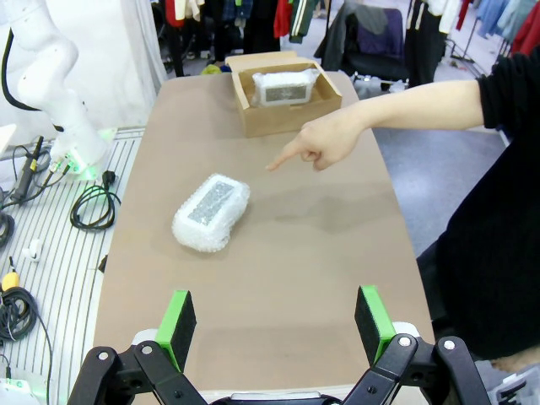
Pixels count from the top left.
point (127,69) camera distance (m)	1.637
camera-to-point (385,234) distance (m)	0.575
Euclidean distance point (385,16) to point (345,181) (m)	2.030
point (451,197) z distance from camera (m)	1.788
